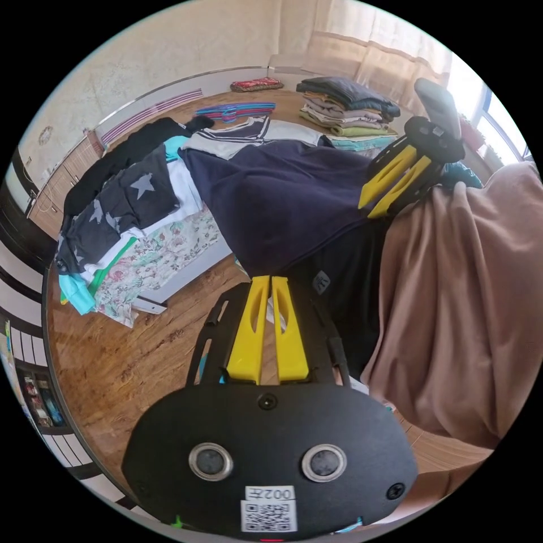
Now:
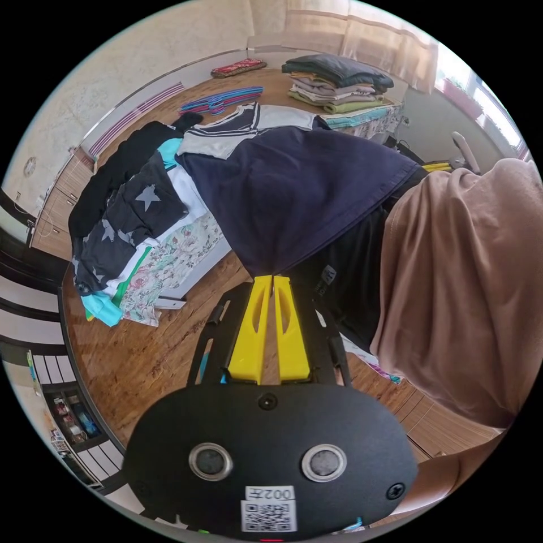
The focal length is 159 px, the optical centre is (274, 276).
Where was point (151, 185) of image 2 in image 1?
[148, 173]
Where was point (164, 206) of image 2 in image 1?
[156, 197]
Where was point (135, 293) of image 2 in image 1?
[113, 286]
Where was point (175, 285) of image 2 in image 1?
[156, 287]
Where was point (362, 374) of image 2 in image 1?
hidden
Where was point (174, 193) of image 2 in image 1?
[169, 185]
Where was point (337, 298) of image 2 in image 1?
[330, 311]
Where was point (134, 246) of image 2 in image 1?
[119, 234]
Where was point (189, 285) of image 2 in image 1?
[172, 291]
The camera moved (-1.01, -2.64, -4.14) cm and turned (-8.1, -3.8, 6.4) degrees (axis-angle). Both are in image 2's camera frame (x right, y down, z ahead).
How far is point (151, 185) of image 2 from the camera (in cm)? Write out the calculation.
Match in image 1: (148, 173)
Lens distortion: too large to triangulate
Depth ≈ 33.1 cm
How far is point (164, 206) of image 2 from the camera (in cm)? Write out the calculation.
Match in image 1: (156, 197)
Lens distortion: too large to triangulate
Depth ≈ 36.3 cm
